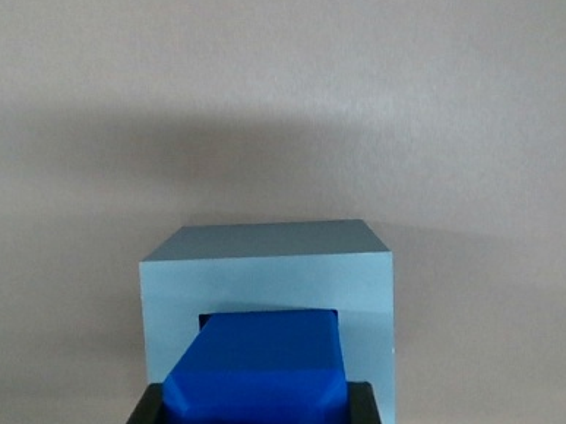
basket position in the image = not found
